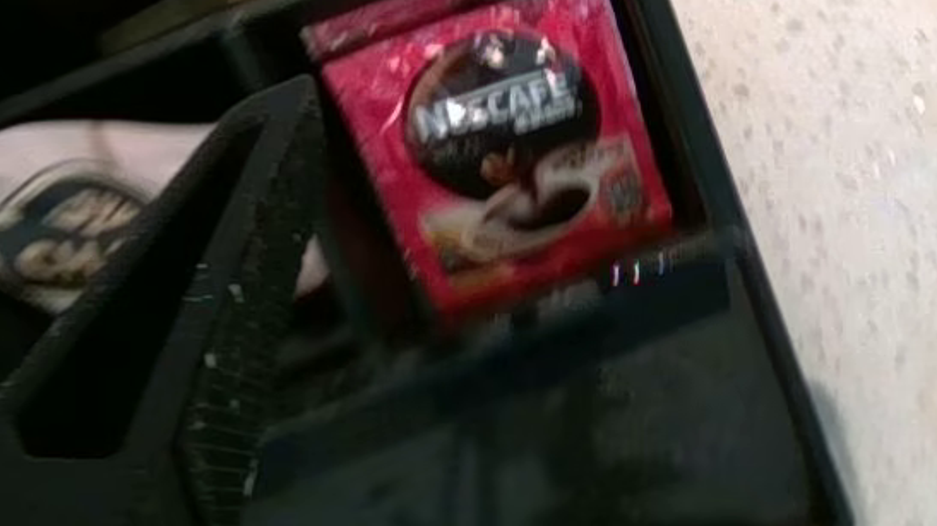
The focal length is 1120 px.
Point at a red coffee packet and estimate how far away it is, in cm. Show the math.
Pixel: (489, 100)
Endpoints: (377, 190), (639, 109)
Apparent size = √((639 - 377)² + (190 - 109)²) = 274 px
Actual size ≈ 6.1 cm
Depth = focal length × actual size / apparent size = 1120 × 6.1 / 274 = 24.9 cm
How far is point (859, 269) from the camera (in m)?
0.29
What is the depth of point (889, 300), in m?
0.29
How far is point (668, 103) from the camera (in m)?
0.24
